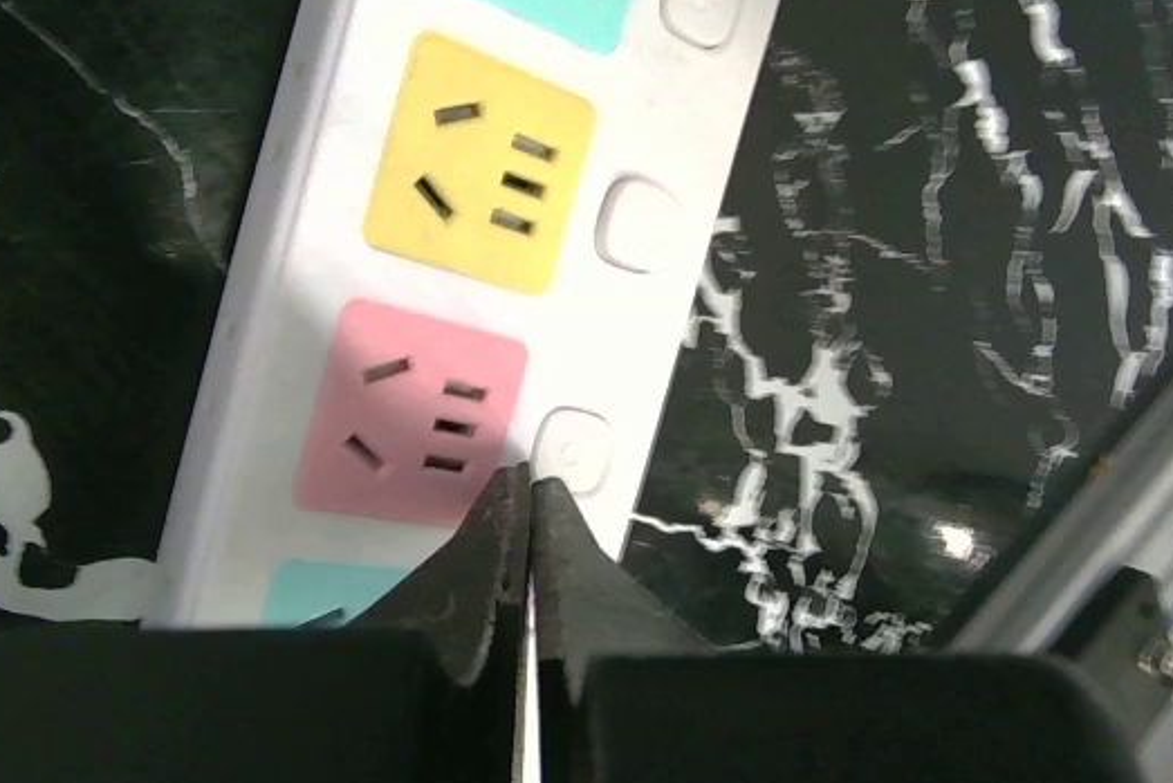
Q: After rotating the picture half a turn, is the yellow plug on the left or right of the white socket strip at x=669, y=93?
a) left
b) right
A: b) right
Q: To close the gap between the white socket strip at x=669, y=93 and the yellow plug by moving only the white socket strip at x=669, y=93, which way should the arm slide it in the image, left or right?
a) right
b) left
A: b) left
Q: Suppose the image is mirrored top-to-bottom; is the white power strip at x=534, y=14 then positioned lower in it than the yellow plug?
a) no
b) yes
A: b) yes
Q: Viewed upside down, would the yellow plug look higher in the photo than the white power strip at x=534, y=14?
a) yes
b) no
A: a) yes
